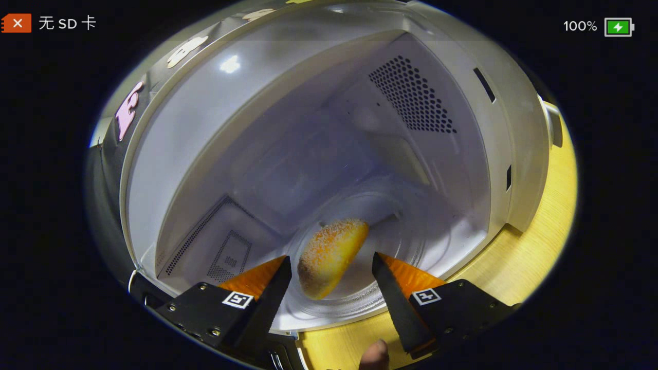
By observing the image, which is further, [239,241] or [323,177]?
[323,177]

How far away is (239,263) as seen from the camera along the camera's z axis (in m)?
0.214

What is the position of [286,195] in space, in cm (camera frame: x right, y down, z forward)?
(-8.7, 1.5, 31.8)

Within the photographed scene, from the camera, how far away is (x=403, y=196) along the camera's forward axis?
8.91 inches

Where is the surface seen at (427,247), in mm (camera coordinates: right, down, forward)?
(104, 71, 143)

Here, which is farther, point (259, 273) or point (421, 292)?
point (259, 273)

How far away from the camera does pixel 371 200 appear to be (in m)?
0.267

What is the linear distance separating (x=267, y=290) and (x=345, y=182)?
10.97 inches

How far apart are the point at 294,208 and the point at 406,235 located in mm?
228

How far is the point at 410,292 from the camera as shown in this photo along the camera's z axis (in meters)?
0.071

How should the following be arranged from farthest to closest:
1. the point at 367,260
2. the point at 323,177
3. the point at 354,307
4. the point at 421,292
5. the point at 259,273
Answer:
the point at 323,177
the point at 367,260
the point at 354,307
the point at 259,273
the point at 421,292

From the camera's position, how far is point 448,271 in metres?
0.106

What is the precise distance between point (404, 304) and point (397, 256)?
10.7 cm

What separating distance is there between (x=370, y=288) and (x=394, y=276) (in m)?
0.076

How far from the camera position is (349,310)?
0.132 m

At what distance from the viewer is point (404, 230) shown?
0.184 meters

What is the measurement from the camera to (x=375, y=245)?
7.63 inches

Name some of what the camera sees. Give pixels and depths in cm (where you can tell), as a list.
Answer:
- turntable [411, 247]: 15.7 cm
- microwave [318, 128]
- food [331, 254]
